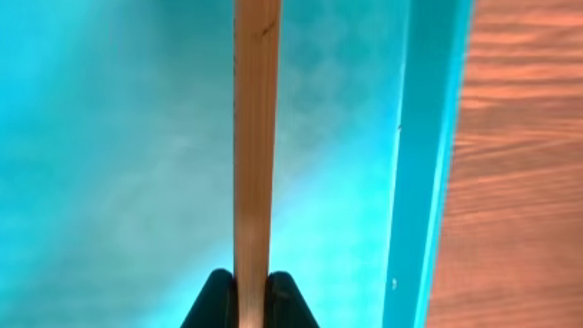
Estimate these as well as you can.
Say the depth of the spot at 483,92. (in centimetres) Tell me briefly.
The spot at 483,92 has a depth from the camera of 19.3cm.
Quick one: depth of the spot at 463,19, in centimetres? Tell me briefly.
Measured from the camera, the spot at 463,19 is 16.2cm away.
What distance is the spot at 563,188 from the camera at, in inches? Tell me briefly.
The spot at 563,188 lies at roughly 8.9in from the camera.
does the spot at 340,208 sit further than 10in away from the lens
No.
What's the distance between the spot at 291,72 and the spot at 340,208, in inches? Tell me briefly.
The vector from the spot at 291,72 to the spot at 340,208 has a length of 2.7in.
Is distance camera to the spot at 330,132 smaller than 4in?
No.
